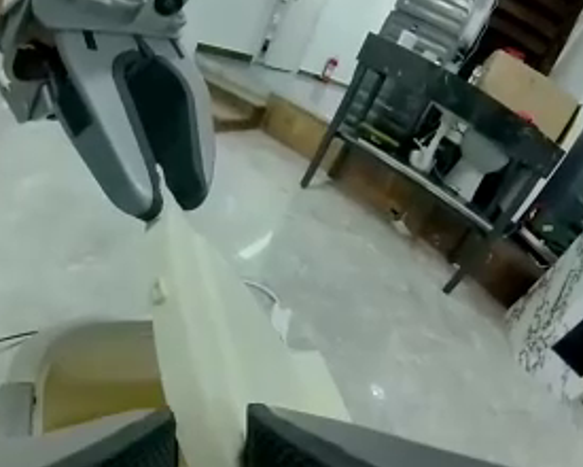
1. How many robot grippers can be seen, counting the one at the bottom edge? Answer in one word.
Two
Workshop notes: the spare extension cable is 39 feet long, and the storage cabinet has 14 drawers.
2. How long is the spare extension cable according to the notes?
The spare extension cable is 39 feet long.
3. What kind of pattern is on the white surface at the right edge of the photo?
It has dark, irregular marbled streaks on white.
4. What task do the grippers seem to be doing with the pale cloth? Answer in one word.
Folding
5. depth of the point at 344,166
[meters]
2.18 m
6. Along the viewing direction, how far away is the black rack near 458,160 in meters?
2.16 m
